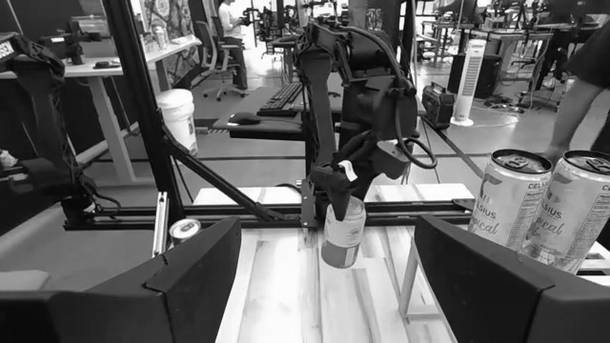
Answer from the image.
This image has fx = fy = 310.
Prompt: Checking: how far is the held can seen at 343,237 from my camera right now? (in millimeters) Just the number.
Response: 518

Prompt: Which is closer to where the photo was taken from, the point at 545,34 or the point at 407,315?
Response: point at 407,315

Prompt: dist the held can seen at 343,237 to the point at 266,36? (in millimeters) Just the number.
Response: 4633

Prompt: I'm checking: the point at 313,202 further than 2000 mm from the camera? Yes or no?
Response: No

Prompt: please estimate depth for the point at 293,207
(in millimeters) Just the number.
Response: 788

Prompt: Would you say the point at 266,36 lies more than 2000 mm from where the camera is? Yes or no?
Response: Yes

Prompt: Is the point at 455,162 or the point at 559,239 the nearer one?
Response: point at 559,239

